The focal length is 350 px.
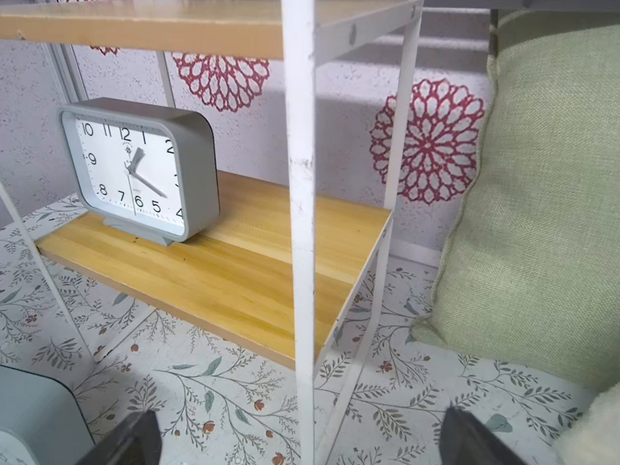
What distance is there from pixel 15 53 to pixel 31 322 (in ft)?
1.709

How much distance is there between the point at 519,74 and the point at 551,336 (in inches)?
9.74

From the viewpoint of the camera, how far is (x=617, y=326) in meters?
0.319

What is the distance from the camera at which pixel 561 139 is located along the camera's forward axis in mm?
325

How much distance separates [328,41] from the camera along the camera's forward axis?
0.128m

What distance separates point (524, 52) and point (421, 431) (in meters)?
0.371

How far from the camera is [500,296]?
369mm

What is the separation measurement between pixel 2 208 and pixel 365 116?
75.0cm

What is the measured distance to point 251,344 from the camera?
0.762 ft

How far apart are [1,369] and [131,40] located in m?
0.284

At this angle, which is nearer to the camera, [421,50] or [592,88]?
[592,88]

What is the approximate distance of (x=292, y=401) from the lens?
372 millimetres

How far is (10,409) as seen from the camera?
252 millimetres

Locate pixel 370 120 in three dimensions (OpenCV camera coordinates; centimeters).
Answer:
(9.2, -16.1, 53.7)

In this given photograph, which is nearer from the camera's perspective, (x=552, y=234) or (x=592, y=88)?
(x=592, y=88)

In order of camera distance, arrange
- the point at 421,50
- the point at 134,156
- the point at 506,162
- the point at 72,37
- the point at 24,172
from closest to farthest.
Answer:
the point at 72,37 < the point at 134,156 < the point at 506,162 < the point at 421,50 < the point at 24,172

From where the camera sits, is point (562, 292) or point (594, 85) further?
point (562, 292)

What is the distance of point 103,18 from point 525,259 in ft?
1.274

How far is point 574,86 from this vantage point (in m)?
0.317

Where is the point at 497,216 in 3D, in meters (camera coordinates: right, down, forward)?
(0.201, -0.016, 0.376)

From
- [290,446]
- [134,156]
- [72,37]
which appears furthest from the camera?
[290,446]

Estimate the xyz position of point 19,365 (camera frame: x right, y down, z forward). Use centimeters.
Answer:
(-35.0, 14.9, 40.0)

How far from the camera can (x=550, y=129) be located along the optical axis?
33.0 centimetres
